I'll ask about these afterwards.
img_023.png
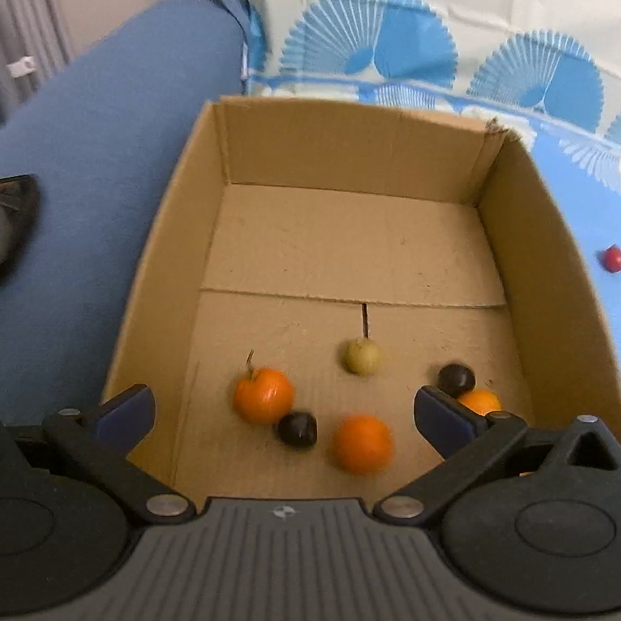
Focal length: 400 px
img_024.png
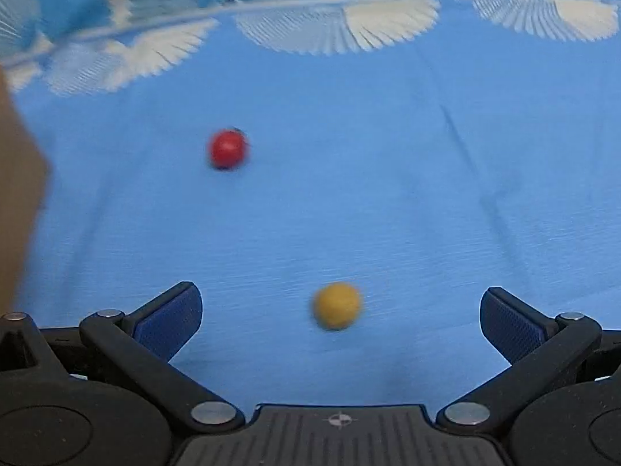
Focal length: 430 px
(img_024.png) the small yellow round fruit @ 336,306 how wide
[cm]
2.8
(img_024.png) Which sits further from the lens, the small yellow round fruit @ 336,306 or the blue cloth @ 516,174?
blue cloth
